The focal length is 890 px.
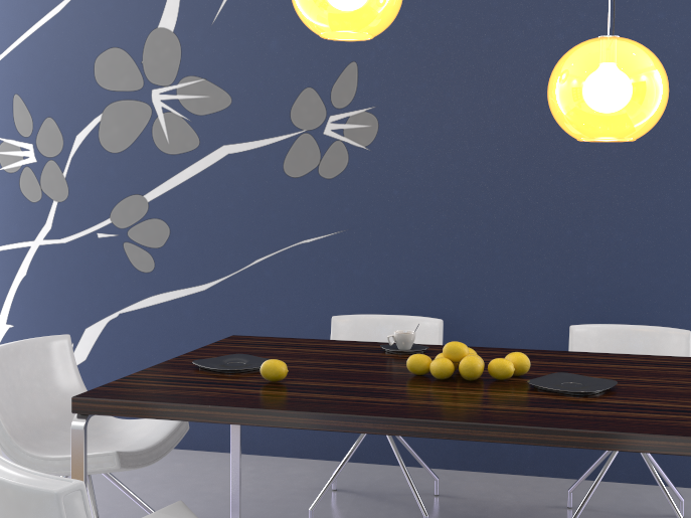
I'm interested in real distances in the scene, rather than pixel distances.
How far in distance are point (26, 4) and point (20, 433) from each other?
268 cm

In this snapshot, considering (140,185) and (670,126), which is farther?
(140,185)

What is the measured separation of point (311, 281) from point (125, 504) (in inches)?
53.0

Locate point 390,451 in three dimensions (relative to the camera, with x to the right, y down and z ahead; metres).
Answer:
(0.23, 0.96, 4.48)

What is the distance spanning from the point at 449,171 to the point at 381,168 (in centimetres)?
34

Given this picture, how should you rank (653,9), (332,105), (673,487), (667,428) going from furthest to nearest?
(332,105)
(653,9)
(673,487)
(667,428)

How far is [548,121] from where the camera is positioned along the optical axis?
4.16 metres

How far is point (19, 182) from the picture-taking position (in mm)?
4945

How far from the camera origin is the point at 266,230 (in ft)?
15.0

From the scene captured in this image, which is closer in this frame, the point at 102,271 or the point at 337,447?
the point at 337,447

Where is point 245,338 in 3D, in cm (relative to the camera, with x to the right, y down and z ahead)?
(-39, 31, 354)

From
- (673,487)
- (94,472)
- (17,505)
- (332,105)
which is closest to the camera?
(17,505)

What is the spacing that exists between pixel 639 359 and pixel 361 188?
179cm

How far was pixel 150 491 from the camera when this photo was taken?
414 centimetres

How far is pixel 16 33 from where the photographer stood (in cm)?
489

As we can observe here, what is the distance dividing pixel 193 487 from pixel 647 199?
2478 mm

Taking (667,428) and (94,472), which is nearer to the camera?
(667,428)

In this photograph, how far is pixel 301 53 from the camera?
4.46 m

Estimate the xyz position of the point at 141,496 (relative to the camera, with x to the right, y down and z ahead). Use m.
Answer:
(-0.90, 1.05, 4.07)

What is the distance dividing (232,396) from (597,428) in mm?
1004

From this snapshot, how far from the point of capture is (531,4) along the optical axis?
414cm

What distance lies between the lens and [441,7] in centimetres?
426

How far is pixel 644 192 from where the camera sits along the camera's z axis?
4.06m
